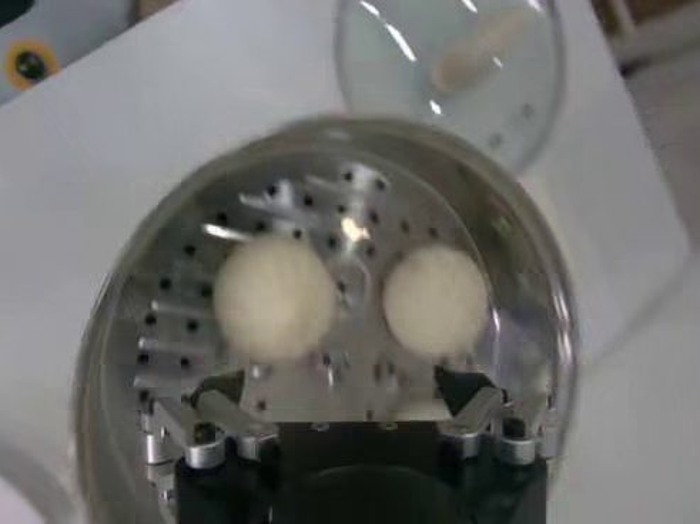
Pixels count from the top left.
How far would I have to move to get from the spot at 318,402 to the spot at 350,94 in a straight line?
Options: 12.9 cm | 8.4 cm | 30.5 cm | 19.8 cm
Answer:
30.5 cm
Quick one: depth of the spot at 357,257?
Options: 47.2 cm | 32.5 cm | 22.4 cm | 68.5 cm
Answer:
32.5 cm
What's the distance to the spot at 568,466 from the camera position?
Options: 224.3 cm | 54.0 cm | 110.0 cm | 457.5 cm
Answer:
54.0 cm
please estimate depth for the spot at 318,402
Options: 64.2 cm | 31.9 cm
Answer:
31.9 cm
The spot at 170,118 vs the spot at 629,215: is the first one nearer the camera?
Options: Yes | No
Answer:
Yes
does the spot at 292,275 sit further than 50 cm away from the lens
Options: Yes | No
Answer:
No
what is distance between the spot at 292,275 and the spot at 568,466
Options: 15.9 cm | 31.9 cm | 45.2 cm | 22.5 cm
Answer:
45.2 cm
